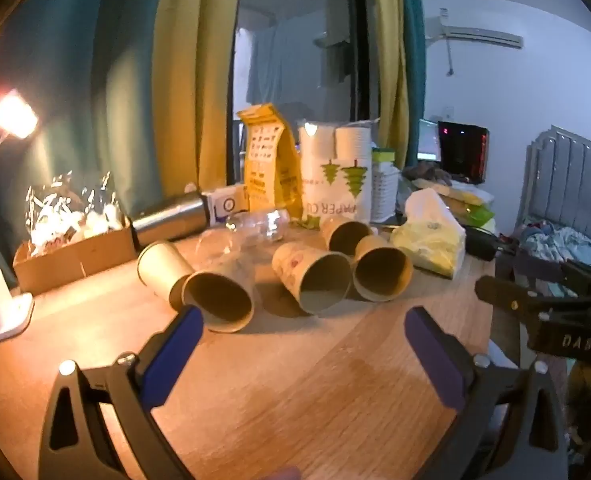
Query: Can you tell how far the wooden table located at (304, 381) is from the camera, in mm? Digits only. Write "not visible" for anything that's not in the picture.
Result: 184
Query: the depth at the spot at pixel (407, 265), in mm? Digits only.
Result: 270
